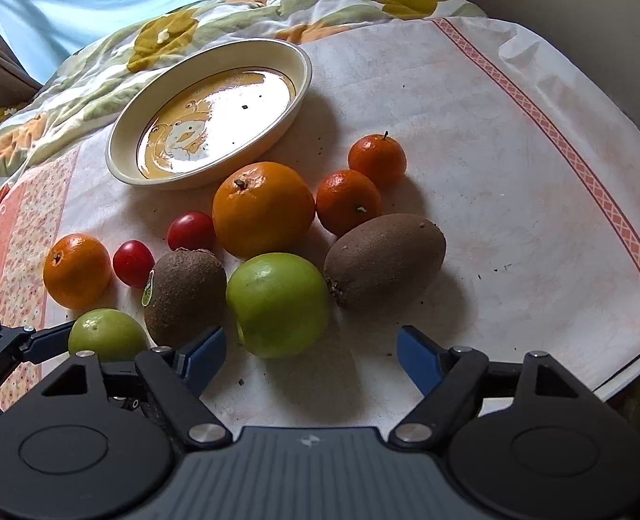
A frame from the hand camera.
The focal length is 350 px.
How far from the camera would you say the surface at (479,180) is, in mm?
218
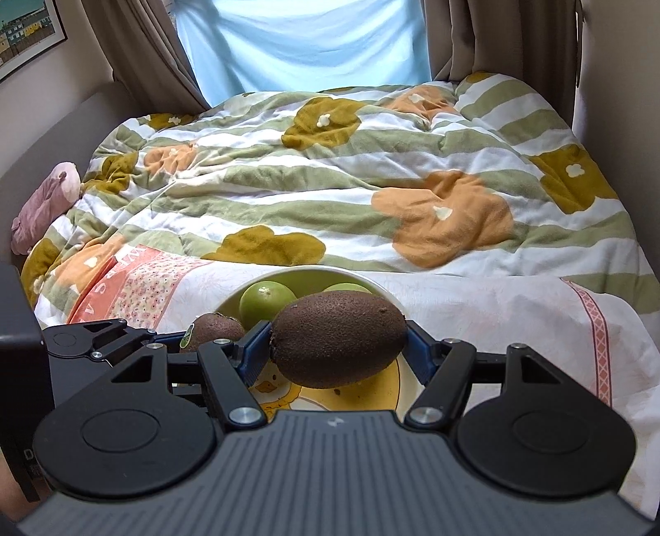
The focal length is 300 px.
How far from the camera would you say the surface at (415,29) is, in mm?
1008
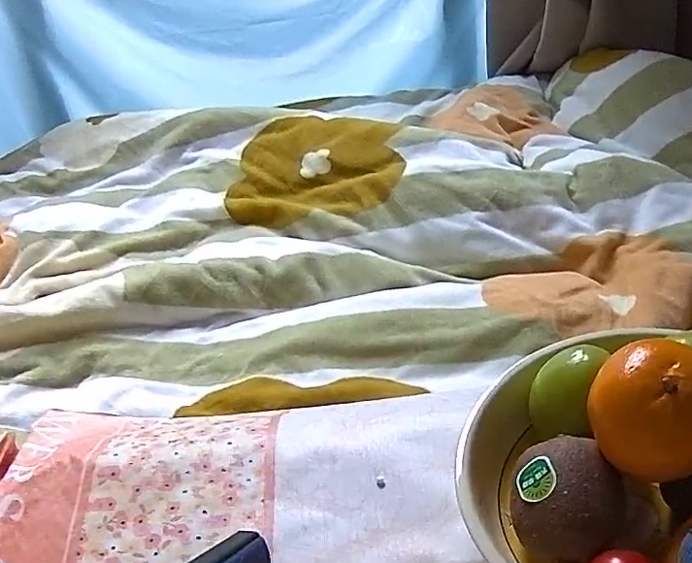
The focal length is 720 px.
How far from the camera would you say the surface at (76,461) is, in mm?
402
